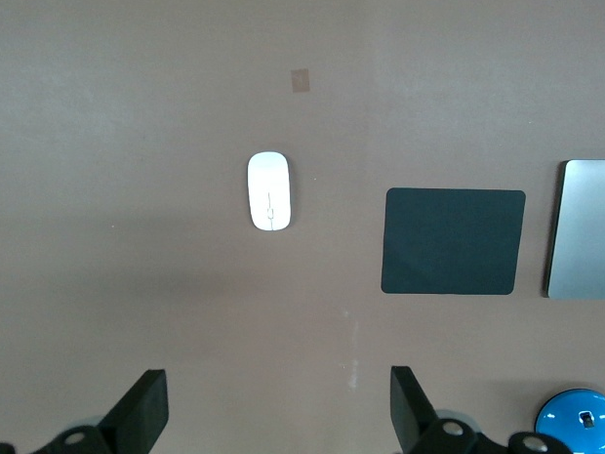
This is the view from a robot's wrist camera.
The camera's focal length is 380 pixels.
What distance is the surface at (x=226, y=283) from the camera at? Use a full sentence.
From the viewpoint of this photo, the surface at (x=226, y=283) is 577mm away.
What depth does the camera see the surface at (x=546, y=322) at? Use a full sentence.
The camera sees the surface at (x=546, y=322) at a depth of 589mm.
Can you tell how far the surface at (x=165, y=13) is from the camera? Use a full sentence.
The range from the camera to the surface at (x=165, y=13) is 505mm.
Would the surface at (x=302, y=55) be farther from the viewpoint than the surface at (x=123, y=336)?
No.
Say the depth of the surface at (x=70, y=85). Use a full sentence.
By my estimate, the surface at (x=70, y=85) is 522mm from the camera.
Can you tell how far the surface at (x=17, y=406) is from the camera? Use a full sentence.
The photo places the surface at (x=17, y=406) at a depth of 616mm.
